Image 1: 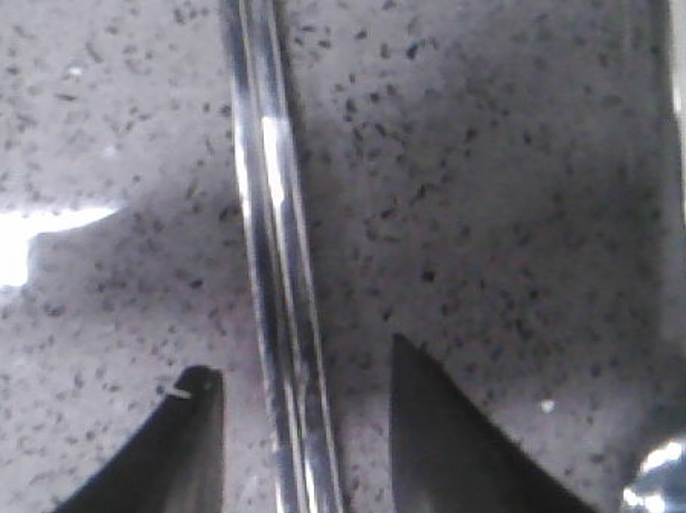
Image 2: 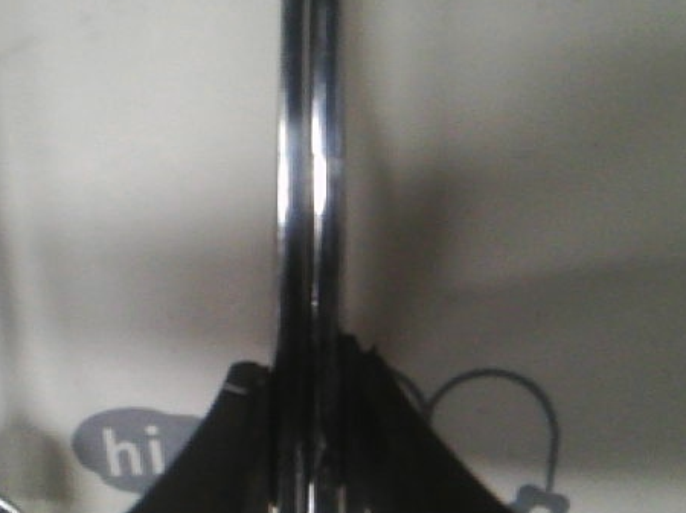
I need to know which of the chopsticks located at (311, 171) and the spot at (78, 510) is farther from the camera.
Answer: The spot at (78, 510) lies farther out.
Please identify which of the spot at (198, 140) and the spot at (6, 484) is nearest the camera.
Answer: The spot at (198, 140) is closer.
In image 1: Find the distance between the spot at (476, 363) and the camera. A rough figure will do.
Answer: Somewhere near 15 cm.
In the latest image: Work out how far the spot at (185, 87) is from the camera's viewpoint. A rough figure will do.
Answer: Close to 12 cm.
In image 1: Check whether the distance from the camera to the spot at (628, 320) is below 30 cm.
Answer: Yes.
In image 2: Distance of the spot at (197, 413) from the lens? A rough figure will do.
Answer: 14 cm.
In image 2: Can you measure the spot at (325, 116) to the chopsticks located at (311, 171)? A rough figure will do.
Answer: I get 1 cm.
